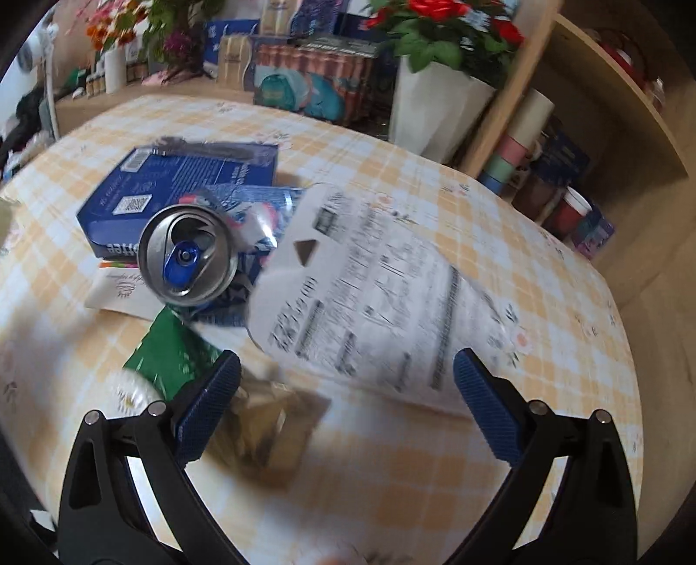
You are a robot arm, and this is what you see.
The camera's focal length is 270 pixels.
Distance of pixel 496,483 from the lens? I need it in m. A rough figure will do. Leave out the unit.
0.12
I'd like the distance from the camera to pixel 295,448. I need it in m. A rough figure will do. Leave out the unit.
0.11
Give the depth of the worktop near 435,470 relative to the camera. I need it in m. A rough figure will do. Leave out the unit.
0.12
